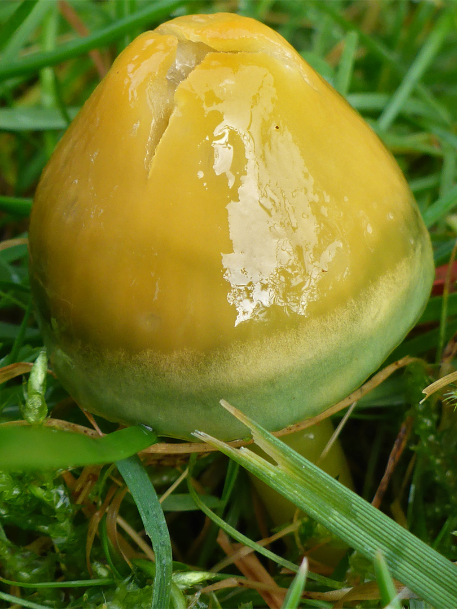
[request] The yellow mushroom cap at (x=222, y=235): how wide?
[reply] 0.9 inches
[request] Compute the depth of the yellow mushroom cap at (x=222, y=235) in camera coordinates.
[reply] 1.8 inches
